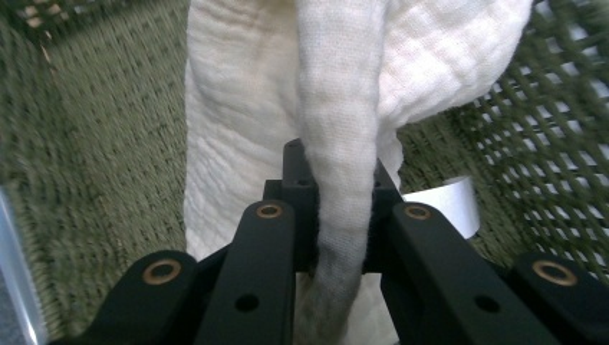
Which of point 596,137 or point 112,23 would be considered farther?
point 112,23

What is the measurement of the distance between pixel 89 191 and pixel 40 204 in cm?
5.1

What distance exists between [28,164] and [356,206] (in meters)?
0.187

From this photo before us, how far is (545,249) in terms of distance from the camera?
19.5cm

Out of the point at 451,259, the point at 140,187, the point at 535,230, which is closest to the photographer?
the point at 451,259

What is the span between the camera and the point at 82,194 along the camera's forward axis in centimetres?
20.6

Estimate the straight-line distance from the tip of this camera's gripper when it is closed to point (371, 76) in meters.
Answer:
0.035

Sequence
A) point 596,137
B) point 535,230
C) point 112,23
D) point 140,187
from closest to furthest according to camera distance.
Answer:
point 596,137 → point 535,230 → point 140,187 → point 112,23

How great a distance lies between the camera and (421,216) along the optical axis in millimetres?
78

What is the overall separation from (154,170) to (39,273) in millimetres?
92

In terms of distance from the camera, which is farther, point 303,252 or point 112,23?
point 112,23

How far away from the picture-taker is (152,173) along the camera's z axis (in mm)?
221

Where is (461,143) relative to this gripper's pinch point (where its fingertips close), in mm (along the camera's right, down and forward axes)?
(106, -16, 110)

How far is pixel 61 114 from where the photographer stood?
0.737 feet

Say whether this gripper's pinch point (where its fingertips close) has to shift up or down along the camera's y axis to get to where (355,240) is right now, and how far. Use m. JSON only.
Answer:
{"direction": "down", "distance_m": 0.023}

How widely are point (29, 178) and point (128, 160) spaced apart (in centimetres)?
6.3

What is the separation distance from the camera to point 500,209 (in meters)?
0.208

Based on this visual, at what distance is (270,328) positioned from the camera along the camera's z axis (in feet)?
0.153

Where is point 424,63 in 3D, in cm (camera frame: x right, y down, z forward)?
(4.0, -3.6, 10.4)

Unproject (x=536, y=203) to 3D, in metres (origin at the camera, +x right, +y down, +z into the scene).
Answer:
(0.138, 0.018, 0.184)

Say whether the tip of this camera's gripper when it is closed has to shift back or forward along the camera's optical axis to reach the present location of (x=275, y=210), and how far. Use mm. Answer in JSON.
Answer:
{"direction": "back", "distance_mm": 27}

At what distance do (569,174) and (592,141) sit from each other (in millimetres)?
24

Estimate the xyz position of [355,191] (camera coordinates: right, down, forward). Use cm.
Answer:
(1.3, 0.5, 8.3)

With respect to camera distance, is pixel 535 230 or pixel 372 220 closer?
pixel 372 220

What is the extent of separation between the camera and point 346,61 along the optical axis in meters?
0.080

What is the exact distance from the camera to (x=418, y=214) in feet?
0.257

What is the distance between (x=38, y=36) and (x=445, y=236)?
0.311 meters
